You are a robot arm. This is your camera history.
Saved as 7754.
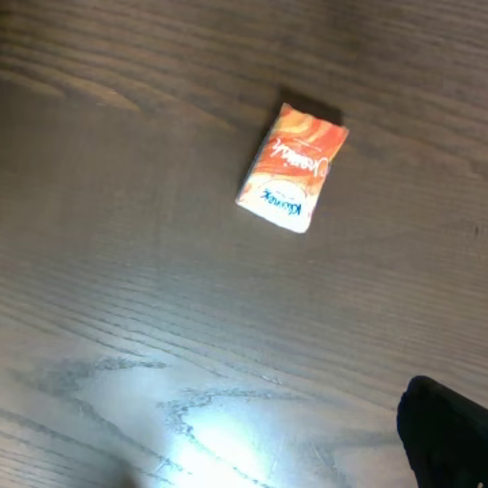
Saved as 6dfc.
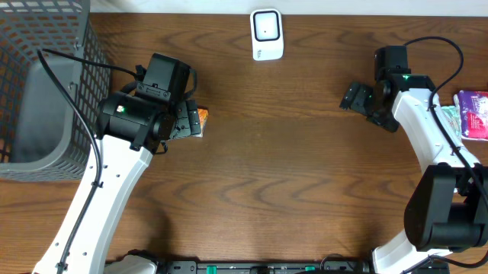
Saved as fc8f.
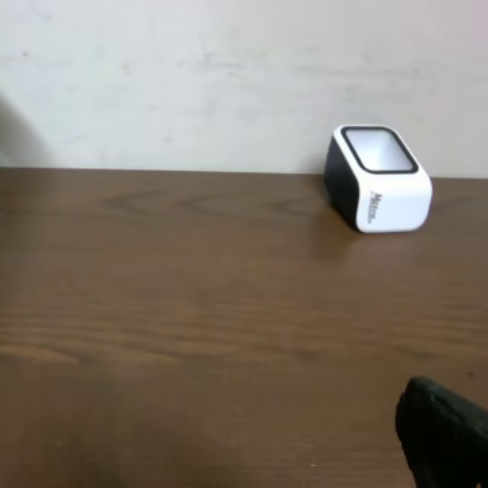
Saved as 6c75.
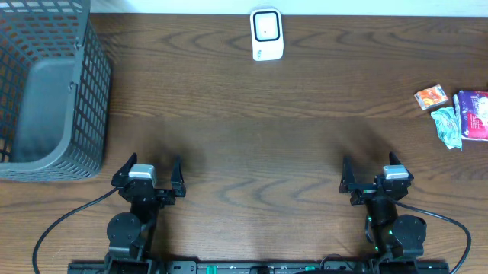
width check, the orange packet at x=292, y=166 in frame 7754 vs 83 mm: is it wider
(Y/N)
N.

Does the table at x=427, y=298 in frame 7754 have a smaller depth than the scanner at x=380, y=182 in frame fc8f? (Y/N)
Y.

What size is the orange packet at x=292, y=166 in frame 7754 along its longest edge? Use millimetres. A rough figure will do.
Roughly 74 mm.

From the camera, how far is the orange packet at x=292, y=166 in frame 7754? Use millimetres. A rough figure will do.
Roughly 285 mm.

